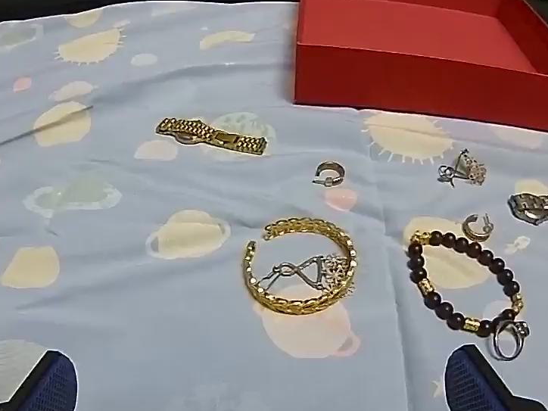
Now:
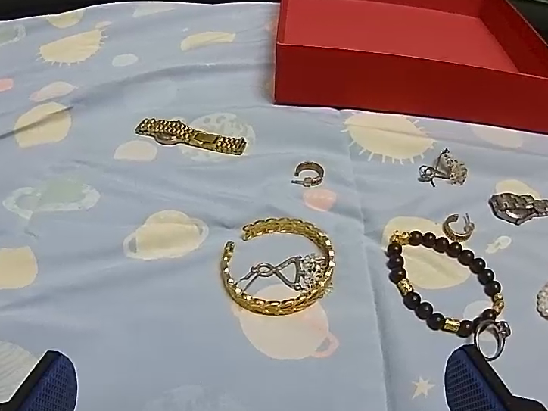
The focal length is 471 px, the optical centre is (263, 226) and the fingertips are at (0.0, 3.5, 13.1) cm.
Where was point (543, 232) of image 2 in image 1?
out of view
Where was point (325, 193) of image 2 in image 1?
[345, 193]
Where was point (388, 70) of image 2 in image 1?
[407, 70]
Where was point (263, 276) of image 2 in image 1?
[285, 275]
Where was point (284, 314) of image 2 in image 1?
[306, 313]
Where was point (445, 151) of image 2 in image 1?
[464, 151]
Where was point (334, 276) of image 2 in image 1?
[355, 276]
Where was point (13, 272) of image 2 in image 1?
[35, 270]
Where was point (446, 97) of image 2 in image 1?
[465, 97]
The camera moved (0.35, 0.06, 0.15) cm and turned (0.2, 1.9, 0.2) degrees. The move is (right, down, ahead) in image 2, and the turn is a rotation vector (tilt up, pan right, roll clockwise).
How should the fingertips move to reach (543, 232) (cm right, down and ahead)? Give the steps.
Same point in image 1: out of view, so can't triangulate
Depth by eye: about 25.4 cm
Right of the camera: about 17.3 cm
Down from the camera: about 0.4 cm
Offset = (right, down, depth) - fingertips = (17.3, 0.4, 25.4) - (0.0, 3.5, 13.1) = (17.3, -3.1, 12.3) cm
If I closed now, would that point be between the fingertips? no
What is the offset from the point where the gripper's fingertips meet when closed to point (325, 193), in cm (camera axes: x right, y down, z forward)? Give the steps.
Same point in image 1: (345, 193)
Lens distortion: small
Corrected for the turn = (345, 193) rotated by (-0.2, -1.9, -0.2) degrees = (329, 195)
Parallax in x = 329 - 325 = 4 px, too small to triangulate
Depth by eye: about 27.3 cm
Right of the camera = (x - centre x) * depth / focal length = (325 - 263) * 27.3 / 471 = 3.6 cm
Down from the camera = (y - centre y) * depth / focal length = (193 - 226) * 27.3 / 471 = -1.9 cm
Offset = (right, down, depth) - fingertips = (3.6, -1.9, 27.3) - (0.0, 3.5, 13.1) = (3.6, -5.4, 14.2) cm
If I closed now, would that point be between the fingertips? no
